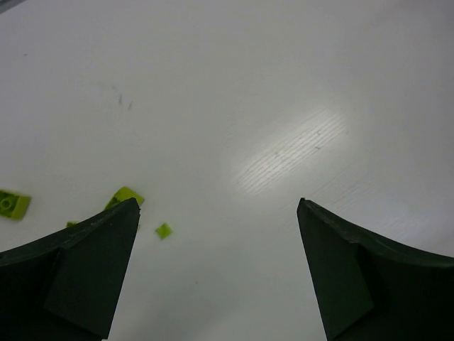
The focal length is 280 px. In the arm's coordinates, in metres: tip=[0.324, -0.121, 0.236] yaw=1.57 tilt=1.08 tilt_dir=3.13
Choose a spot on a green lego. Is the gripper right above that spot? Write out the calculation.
Green lego: pixel (15, 204)
Spot straight below the gripper: (223, 220)
Offset right in the image ≈ -0.270 m
Offset up in the image ≈ 0.023 m
Image right, in the arm's axes = (cos(yaw), sin(yaw)) = (cos(1.57), sin(1.57)) = (0.001, 1.000)
Image up, in the arm's axes = (-sin(yaw), cos(yaw)) = (-1.000, 0.001)
Move = offset right · image right + offset up · image up = -0.270 · (0.001, 1.000) + 0.023 · (-1.000, 0.001) = (-0.023, -0.270) m
Target = tip + move = (0.324, -0.121) + (-0.023, -0.270) = (0.301, -0.391) m
Length of the move = √((-0.023)² + (-0.270)²) = 0.271 m
Lined up (within 0.02 m)? 0.271 ≥ 0.02, so no
